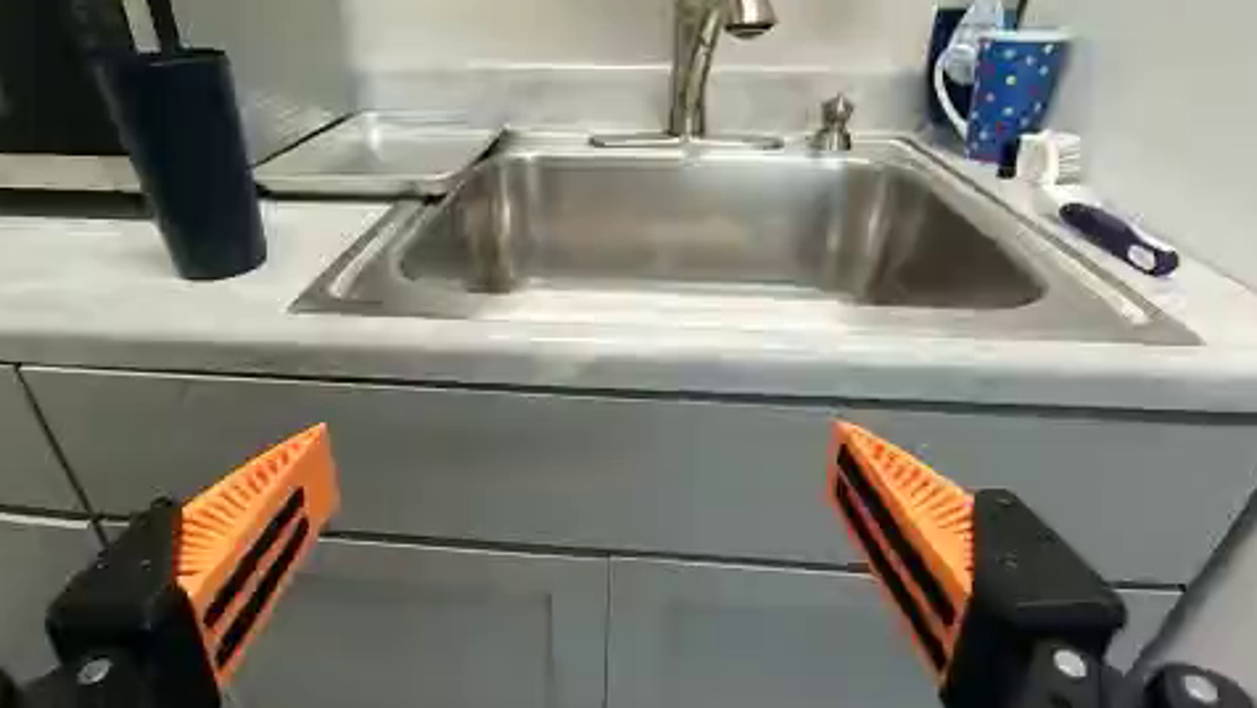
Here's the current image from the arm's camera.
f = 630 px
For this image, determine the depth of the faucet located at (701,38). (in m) 0.733 m or so.
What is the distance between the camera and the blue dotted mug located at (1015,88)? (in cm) The blue dotted mug located at (1015,88) sits about 71.3 cm away.
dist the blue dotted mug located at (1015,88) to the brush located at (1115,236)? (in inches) 10.9 in or so.
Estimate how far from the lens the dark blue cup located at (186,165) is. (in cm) 45.5 cm, roughly.
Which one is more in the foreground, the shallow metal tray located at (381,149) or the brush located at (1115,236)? It looks like the brush is nearer.
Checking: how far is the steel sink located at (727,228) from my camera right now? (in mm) Depth: 825 mm.
